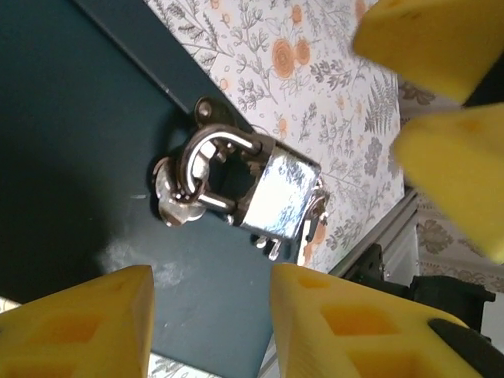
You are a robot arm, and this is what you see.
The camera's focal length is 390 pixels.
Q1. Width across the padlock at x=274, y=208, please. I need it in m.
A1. 0.028

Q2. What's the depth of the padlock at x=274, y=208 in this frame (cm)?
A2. 12.0

